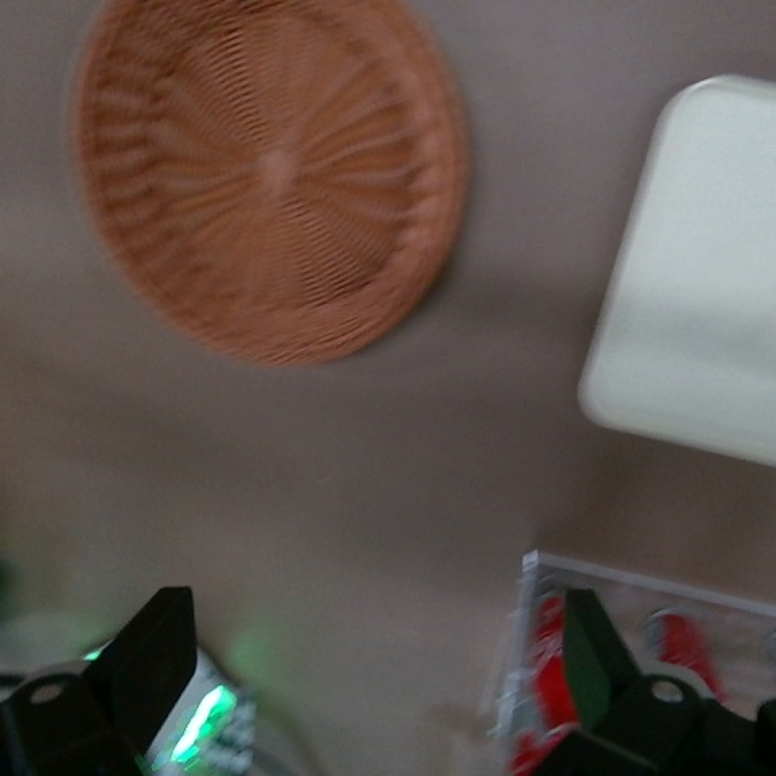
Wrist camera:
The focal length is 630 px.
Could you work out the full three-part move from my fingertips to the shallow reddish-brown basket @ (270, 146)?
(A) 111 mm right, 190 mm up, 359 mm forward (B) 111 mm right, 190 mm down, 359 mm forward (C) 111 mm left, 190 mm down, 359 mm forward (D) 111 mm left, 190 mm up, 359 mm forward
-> (D)
